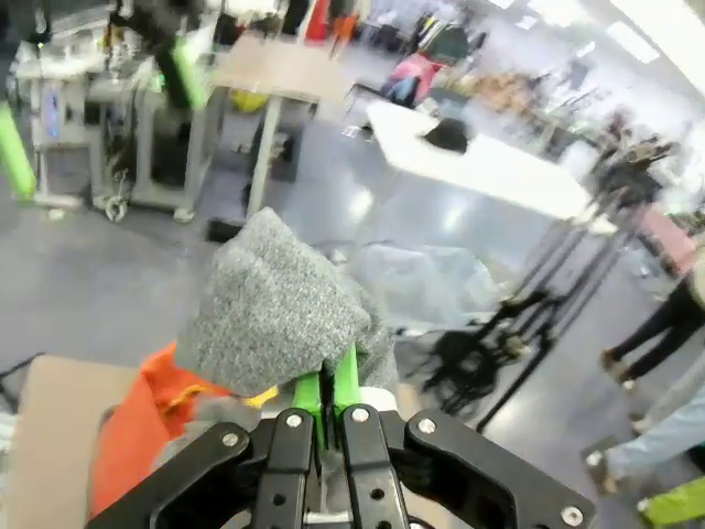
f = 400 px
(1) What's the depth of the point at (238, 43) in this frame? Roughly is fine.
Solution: about 200 cm
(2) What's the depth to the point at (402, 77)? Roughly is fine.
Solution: about 377 cm
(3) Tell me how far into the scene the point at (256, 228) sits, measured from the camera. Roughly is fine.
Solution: about 13 cm
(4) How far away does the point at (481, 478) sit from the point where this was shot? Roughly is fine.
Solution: about 8 cm
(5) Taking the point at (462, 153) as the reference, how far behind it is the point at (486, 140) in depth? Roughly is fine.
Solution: about 30 cm
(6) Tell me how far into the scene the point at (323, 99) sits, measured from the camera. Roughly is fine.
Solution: about 165 cm
